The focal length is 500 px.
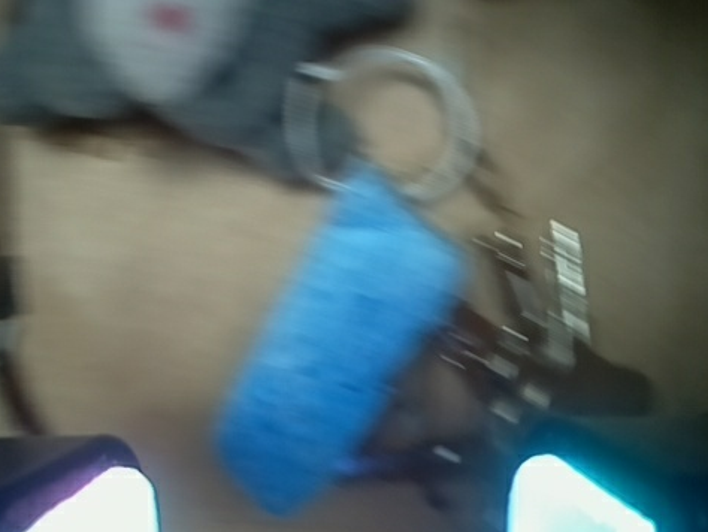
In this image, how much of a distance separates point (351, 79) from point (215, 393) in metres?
0.079

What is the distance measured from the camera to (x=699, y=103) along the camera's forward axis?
115 millimetres

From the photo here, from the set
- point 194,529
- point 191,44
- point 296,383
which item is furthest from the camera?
point 194,529

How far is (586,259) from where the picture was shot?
0.392 ft

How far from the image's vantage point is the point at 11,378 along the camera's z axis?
0.356 feet

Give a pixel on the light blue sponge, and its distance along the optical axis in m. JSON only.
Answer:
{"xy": [339, 347], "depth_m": 0.095}

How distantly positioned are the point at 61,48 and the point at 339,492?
0.110 m

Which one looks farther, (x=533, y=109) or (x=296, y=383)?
(x=533, y=109)

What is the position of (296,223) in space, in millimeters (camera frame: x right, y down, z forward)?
(-13, -10, 114)

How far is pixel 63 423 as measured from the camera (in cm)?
11.1

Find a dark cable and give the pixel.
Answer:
(3, 302)

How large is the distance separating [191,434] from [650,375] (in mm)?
113

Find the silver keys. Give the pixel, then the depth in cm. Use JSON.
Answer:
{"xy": [539, 302], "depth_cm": 11.8}

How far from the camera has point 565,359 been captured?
0.391ft

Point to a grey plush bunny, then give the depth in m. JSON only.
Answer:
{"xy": [162, 18], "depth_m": 0.070}

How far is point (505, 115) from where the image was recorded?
0.378 ft

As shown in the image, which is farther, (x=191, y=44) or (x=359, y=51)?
(x=359, y=51)

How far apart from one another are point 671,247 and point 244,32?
0.352 ft

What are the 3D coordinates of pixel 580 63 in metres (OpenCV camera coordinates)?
(0.052, -0.046, 0.115)

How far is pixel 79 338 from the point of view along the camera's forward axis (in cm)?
11.0

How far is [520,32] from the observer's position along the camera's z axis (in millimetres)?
113
